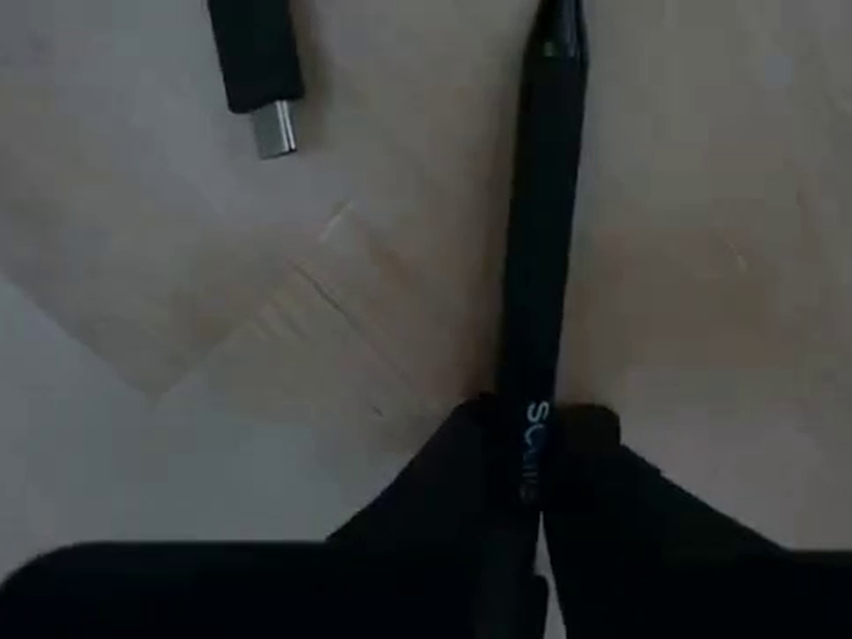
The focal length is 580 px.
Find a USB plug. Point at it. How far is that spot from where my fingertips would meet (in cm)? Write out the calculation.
Where the fingertips would meet: at (513, 419), depth: about 10.9 cm
USB plug: at (261, 89), depth: about 7.8 cm
Ahead = object depth - fingertip depth = 7.8 - 10.9 = -3.1 cm
Right of the fingertips: about -3.7 cm
Down from the fingertips: about -5.0 cm
Straight-line distance = sqrt(ahead^2 + right^2 + down^2) = sqrt((-3.1)^2 + (-3.7)^2 + (-5.0)^2) = 6.9 cm
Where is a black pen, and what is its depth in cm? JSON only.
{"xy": [540, 233], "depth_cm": 8.3}
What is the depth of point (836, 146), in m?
0.08
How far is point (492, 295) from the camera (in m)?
0.09
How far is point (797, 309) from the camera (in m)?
0.09
